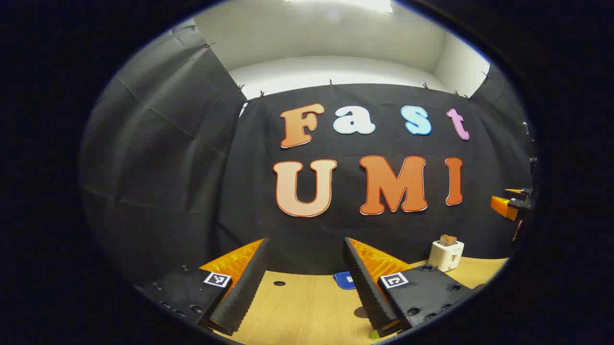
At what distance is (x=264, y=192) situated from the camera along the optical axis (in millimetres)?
764

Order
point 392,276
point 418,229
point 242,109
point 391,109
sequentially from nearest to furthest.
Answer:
point 392,276
point 418,229
point 391,109
point 242,109

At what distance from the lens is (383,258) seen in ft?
0.29

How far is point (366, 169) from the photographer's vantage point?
66.5 centimetres

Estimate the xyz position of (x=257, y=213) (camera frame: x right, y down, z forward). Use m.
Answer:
(-0.251, 0.229, 0.736)

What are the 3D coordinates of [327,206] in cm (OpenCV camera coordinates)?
(9.1, 16.1, 66.0)

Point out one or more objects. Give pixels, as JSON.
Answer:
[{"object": "white toaster", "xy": [446, 255]}, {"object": "wooden table", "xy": [297, 306]}]

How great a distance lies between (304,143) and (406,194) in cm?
58.9

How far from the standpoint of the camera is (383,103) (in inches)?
30.07

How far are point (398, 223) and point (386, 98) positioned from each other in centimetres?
83.2

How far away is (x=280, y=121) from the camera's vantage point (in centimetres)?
90.1

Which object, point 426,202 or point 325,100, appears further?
point 325,100

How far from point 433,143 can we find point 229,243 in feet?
4.09

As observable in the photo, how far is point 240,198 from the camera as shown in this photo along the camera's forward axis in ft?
2.46

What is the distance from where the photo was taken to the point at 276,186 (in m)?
0.76

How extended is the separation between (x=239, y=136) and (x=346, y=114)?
26.27 inches

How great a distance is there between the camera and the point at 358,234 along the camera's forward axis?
594 mm

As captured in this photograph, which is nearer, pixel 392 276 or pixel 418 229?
pixel 392 276
